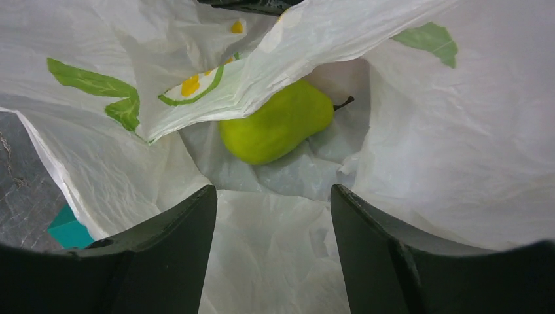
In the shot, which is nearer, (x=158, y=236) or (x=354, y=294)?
(x=158, y=236)

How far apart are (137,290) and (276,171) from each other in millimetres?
166

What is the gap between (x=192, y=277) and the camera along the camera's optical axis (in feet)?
0.35

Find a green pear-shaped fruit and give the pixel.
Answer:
[277,122]

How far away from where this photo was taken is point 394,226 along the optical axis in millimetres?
89

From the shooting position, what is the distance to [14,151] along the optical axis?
24.9cm

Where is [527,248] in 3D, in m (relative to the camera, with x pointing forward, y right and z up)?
(0.038, 0.034, -0.012)

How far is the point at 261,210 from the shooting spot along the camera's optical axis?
0.22 metres

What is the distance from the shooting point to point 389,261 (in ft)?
0.24

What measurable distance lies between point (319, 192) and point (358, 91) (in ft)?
0.30

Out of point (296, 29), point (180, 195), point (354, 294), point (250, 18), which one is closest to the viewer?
point (354, 294)

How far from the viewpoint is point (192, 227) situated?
10.5cm

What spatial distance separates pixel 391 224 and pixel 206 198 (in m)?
0.08

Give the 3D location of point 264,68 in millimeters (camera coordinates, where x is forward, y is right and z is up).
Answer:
(133, -5, 42)

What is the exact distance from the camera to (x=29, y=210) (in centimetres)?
23.6

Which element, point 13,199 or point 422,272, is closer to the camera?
point 422,272

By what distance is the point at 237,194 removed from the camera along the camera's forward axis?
0.721 feet

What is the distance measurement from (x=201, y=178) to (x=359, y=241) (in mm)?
151
